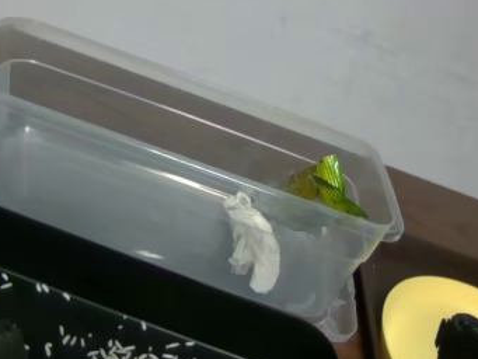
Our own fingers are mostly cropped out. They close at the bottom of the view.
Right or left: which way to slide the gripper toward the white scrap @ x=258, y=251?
Right.
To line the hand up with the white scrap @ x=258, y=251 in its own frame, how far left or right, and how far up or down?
Right by 1.9 centimeters; down by 10.1 centimeters.
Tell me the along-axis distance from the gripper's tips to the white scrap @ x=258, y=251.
17.7 centimeters.
